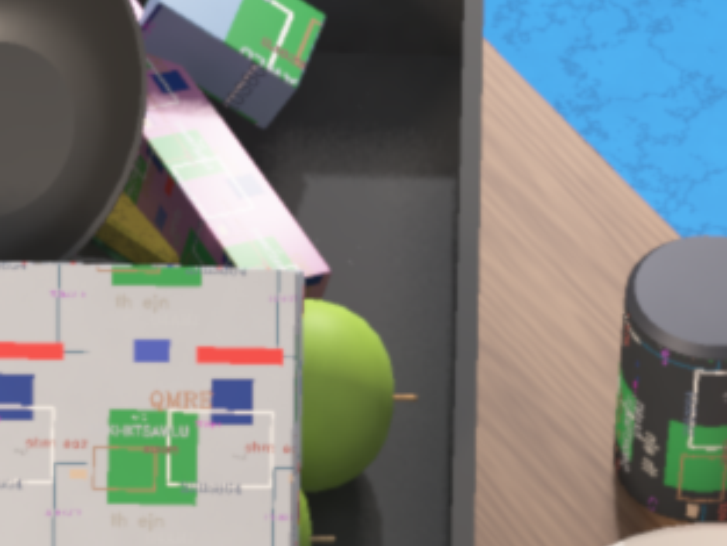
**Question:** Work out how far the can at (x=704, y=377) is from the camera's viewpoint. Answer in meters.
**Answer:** About 1.37 meters.

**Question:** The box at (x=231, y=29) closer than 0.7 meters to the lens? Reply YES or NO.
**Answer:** NO

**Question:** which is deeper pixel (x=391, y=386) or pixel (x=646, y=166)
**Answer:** Pixel (x=646, y=166) lies farther out.

